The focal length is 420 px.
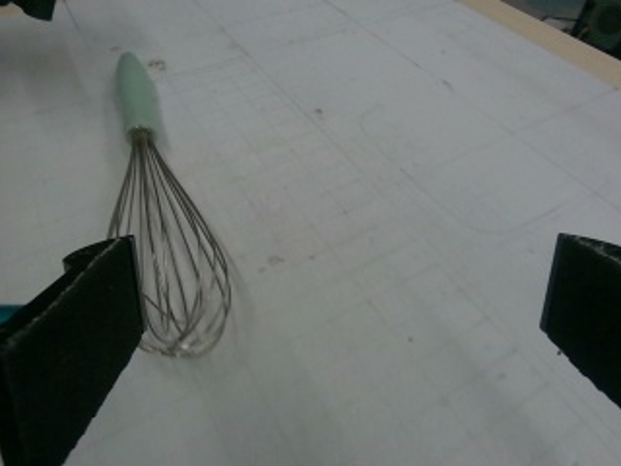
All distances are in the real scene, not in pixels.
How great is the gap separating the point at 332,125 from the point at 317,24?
16.9cm

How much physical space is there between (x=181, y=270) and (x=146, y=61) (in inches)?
9.36

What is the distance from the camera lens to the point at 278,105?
0.335m

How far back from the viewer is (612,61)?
43.1 centimetres

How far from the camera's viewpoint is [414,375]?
20.0 centimetres

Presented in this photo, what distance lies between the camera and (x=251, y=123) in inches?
12.56

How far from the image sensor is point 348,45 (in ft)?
1.311

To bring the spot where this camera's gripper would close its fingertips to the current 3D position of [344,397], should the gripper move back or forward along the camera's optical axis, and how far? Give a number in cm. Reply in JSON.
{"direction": "forward", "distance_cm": 8.0}

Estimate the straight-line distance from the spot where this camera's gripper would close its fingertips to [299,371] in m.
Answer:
0.105

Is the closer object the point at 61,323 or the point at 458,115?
the point at 61,323

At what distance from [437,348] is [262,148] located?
0.177 m

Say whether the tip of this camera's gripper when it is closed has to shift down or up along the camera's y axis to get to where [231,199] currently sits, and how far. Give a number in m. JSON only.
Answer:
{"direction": "up", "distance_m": 0.028}

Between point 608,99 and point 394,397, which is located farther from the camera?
point 608,99

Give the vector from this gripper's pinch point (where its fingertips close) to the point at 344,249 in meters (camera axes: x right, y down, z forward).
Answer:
(0.014, 0.003, 0.134)

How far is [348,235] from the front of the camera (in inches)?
9.94

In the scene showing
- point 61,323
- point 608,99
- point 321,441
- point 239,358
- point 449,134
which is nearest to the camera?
point 61,323

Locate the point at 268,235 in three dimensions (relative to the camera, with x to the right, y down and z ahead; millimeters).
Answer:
(-25, 2, 251)

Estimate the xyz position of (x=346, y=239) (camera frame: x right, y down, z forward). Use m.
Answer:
(0.021, 0.004, 0.250)

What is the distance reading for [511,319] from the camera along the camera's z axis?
0.725ft

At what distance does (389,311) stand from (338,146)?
0.134 meters

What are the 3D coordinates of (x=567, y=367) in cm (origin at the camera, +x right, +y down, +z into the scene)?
(12.3, 6.5, 20.5)

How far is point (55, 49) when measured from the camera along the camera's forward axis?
38.1cm

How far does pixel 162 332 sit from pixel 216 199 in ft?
0.310

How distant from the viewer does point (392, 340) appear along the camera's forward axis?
0.211 metres

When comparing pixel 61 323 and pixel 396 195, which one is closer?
pixel 61 323

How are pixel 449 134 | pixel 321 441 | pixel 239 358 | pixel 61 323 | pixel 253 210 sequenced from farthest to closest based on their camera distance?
pixel 449 134, pixel 253 210, pixel 239 358, pixel 321 441, pixel 61 323

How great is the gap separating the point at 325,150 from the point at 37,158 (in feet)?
0.661
